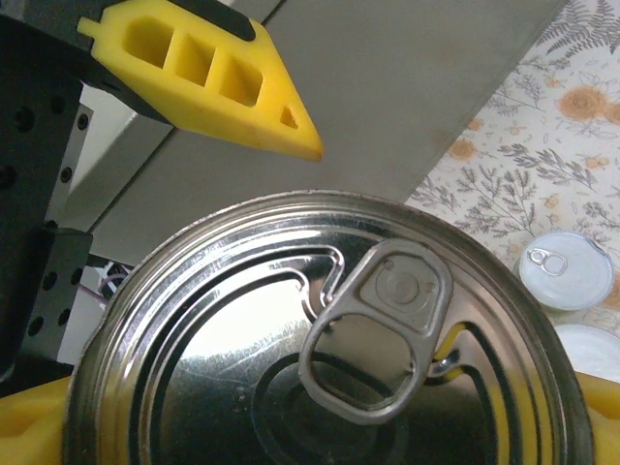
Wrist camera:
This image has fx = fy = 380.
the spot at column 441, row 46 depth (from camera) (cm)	32.1
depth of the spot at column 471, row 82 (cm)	41.3
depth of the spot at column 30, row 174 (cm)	10.5
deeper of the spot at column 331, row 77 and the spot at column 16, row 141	spot at column 331, row 77
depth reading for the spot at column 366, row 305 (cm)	6.2
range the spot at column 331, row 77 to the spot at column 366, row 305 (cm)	21.6
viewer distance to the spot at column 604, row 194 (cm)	40.4
